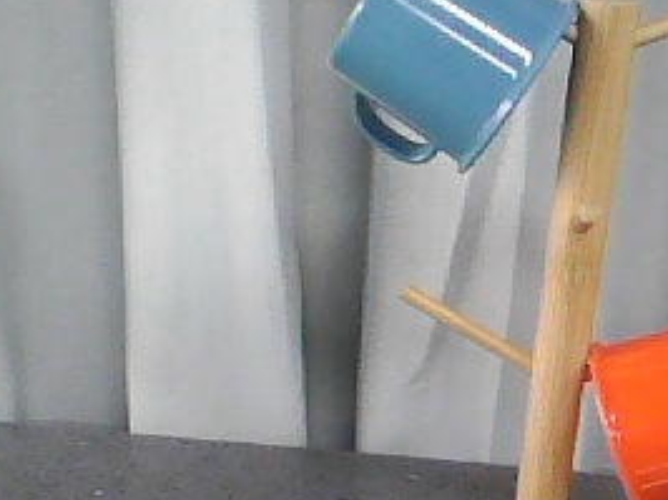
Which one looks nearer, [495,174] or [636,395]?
[636,395]

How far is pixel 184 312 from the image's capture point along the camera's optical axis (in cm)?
68.4

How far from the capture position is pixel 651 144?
2.083 feet

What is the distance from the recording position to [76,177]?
0.689 metres

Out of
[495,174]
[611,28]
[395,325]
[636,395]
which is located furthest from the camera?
[395,325]

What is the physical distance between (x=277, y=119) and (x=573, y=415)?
0.215 m

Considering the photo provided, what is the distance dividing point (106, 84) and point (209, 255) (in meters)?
0.107

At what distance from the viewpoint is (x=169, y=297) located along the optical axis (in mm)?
683

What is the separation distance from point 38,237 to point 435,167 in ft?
0.768

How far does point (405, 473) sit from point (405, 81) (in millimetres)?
296

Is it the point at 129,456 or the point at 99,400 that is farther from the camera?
the point at 99,400

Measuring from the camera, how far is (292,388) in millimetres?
692

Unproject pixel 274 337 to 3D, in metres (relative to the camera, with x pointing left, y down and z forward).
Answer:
(0.033, 0.048, 0.679)

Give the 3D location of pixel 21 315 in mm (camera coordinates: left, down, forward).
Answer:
(181, 38, 713)

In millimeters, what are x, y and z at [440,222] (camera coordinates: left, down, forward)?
(-54, -14, 631)

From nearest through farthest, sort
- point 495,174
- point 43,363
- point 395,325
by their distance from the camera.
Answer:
point 495,174, point 395,325, point 43,363

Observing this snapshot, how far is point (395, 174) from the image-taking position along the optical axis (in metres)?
0.634

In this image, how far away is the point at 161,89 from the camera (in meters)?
0.632

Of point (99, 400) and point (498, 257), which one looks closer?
point (498, 257)

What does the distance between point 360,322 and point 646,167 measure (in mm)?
177

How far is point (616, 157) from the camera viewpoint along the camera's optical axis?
0.461 m

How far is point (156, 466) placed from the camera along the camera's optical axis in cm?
67.7

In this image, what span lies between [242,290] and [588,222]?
25.5 cm
